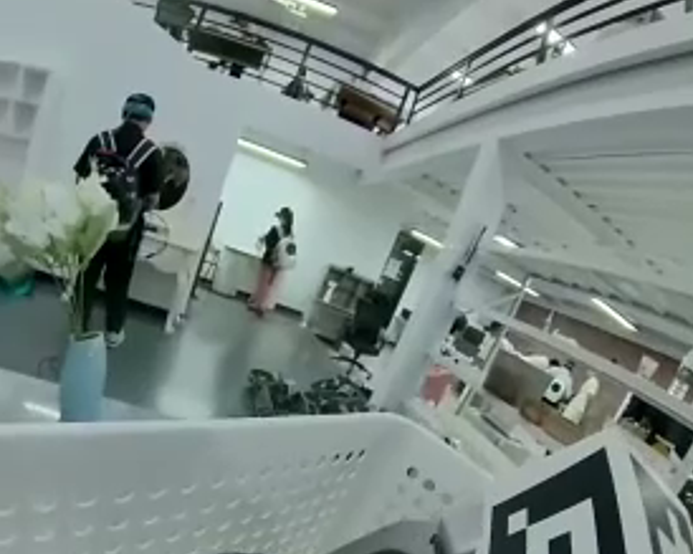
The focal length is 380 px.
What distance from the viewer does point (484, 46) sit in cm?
387.3

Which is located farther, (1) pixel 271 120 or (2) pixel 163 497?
(1) pixel 271 120

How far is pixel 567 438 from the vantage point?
1.742m

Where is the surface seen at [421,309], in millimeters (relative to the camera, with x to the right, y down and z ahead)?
(570, 239, 2999)

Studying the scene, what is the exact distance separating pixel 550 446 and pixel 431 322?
1390mm

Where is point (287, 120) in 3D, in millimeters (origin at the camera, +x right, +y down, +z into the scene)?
(-637, -1887, 4574)

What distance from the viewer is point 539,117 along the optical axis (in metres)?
2.557

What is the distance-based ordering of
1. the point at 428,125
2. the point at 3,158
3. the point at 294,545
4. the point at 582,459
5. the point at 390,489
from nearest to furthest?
the point at 582,459
the point at 294,545
the point at 390,489
the point at 3,158
the point at 428,125

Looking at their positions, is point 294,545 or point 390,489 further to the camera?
point 390,489

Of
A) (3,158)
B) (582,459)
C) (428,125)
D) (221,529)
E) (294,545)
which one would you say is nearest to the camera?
(582,459)

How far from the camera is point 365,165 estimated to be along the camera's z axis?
503.9 cm

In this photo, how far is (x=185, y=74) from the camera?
3.154 meters

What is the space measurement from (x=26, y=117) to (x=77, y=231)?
11.407 feet

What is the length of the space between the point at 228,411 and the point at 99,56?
3.165m

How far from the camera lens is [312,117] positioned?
4.688 metres

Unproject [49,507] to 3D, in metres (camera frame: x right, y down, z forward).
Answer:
(-0.103, 0.079, 0.092)

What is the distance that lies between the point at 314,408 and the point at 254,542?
227.4 centimetres

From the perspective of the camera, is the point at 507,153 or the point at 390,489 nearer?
the point at 390,489

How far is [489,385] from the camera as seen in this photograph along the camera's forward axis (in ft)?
7.032

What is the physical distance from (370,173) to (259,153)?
1.474 metres

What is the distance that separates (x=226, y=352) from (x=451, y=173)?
2.947 metres

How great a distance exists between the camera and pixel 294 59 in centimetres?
471.1

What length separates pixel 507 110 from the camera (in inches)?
114.47
